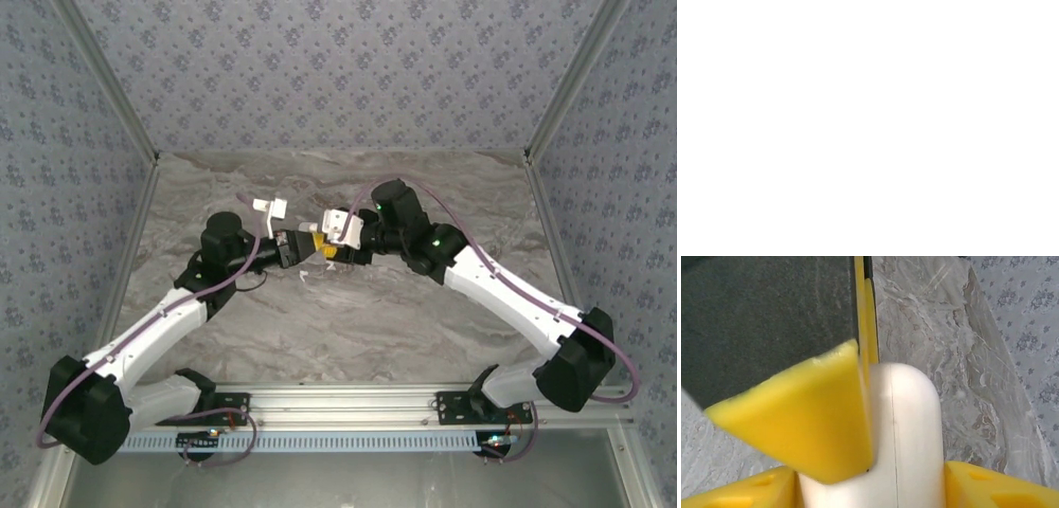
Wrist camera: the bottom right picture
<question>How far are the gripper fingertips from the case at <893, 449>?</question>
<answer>0.018 meters</answer>
